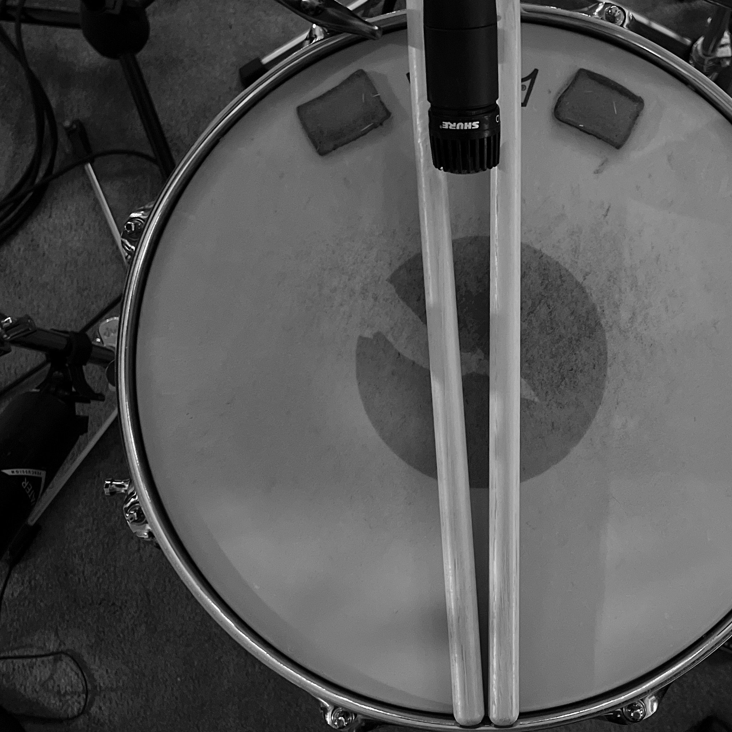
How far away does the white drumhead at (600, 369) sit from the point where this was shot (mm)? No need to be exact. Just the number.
479
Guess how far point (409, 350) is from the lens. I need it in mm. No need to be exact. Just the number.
482
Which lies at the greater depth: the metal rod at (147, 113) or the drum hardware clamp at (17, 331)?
metal rod
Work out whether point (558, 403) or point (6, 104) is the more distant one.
point (6, 104)
